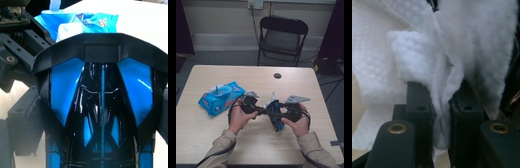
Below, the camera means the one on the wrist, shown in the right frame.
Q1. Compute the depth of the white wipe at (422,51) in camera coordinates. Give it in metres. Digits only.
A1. 0.100

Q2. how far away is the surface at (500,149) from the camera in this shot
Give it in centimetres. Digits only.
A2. 6.2

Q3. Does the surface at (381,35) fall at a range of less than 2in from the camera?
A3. No.

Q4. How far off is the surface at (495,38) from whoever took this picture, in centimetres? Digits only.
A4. 8.4

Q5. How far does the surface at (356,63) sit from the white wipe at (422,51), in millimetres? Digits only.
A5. 42

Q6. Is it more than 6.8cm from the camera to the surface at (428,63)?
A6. Yes.

